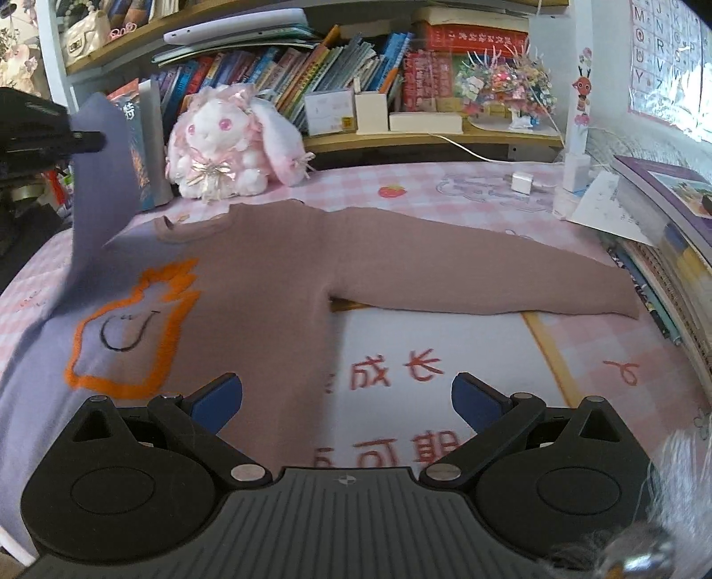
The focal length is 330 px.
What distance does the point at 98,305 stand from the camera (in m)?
0.295

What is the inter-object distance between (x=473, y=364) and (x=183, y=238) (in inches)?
14.10

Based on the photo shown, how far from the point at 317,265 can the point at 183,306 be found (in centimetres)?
12.7

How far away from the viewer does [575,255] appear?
10.94 inches

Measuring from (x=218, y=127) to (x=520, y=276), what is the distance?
1.374 ft

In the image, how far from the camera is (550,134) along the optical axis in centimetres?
48.6

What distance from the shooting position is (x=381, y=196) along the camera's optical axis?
1.366 ft

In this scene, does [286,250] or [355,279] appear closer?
[355,279]

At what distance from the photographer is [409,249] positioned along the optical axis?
12.03 inches

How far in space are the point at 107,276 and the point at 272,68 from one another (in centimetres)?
42.6

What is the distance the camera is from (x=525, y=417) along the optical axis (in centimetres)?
7.3

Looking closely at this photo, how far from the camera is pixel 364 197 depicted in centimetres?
41.9

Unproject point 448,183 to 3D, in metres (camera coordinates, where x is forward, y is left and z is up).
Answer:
(0.432, -0.147, 0.159)

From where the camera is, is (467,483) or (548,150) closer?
(467,483)

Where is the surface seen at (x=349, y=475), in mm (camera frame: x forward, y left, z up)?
(56, -1, -34)

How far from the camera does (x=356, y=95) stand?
481mm

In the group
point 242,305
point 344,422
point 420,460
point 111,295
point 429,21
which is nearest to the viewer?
point 420,460
